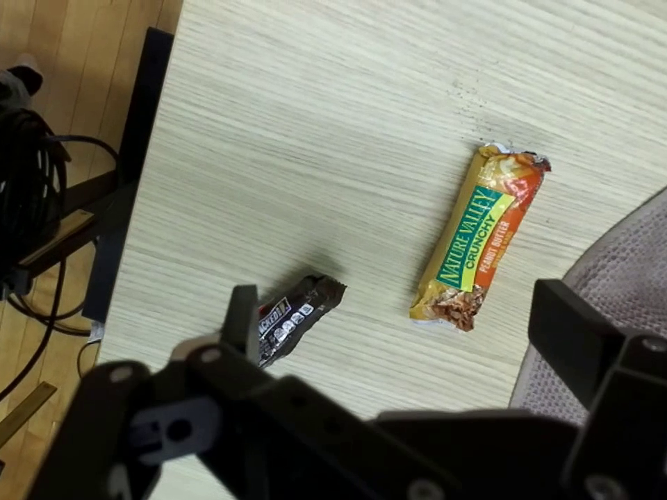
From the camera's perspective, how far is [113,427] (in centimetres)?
8.8

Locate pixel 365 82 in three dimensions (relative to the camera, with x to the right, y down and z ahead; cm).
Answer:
(2.0, -10.5, 31.9)

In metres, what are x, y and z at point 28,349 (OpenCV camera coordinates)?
(-0.740, 0.242, 1.189)

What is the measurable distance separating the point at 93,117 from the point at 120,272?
82.4 centimetres

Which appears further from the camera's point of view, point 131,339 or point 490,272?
point 131,339

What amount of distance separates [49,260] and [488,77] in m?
0.368

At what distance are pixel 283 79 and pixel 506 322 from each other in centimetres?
22.9

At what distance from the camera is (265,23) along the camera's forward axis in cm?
30.7

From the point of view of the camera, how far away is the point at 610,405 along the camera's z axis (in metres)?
0.089

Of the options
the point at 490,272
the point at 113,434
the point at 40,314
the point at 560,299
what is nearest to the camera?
the point at 113,434

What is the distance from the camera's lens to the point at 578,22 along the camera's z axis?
0.312 meters

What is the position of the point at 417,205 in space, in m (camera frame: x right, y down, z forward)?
(0.056, -0.030, 0.344)

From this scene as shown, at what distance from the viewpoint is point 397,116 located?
0.326m

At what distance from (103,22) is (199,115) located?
0.838m

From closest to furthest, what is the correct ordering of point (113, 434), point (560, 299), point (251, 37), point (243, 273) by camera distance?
point (113, 434), point (560, 299), point (251, 37), point (243, 273)

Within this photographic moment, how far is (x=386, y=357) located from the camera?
14.90 inches

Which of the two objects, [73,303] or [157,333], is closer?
[157,333]

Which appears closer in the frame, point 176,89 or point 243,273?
point 176,89

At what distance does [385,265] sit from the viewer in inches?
14.03

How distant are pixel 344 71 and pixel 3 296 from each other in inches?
11.04

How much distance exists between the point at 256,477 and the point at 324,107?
0.868ft

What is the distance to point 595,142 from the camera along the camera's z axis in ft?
1.096

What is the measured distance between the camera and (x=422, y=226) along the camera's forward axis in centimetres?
34.9
